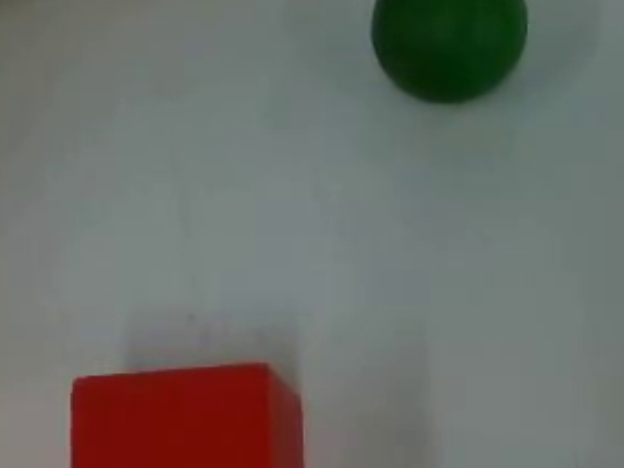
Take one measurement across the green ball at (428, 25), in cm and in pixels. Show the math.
Physical size ≈ 4.2 cm
Opposite edges: (372, 25), (526, 25)
Size in the image = 526 − 372 = 154 px
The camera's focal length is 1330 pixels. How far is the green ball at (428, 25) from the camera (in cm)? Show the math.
Depth = focal length × physical size ÷ size in the image = 1330 × 4.2 ÷ 154 = 36.3 cm
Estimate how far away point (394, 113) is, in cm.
39.4
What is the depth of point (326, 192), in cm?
38.8
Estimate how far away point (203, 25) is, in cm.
40.7
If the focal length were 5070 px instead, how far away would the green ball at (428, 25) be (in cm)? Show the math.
Depth = focal length × physical size ÷ size in the image = 5070 × 4.2 ÷ 154 = 138.3 cm
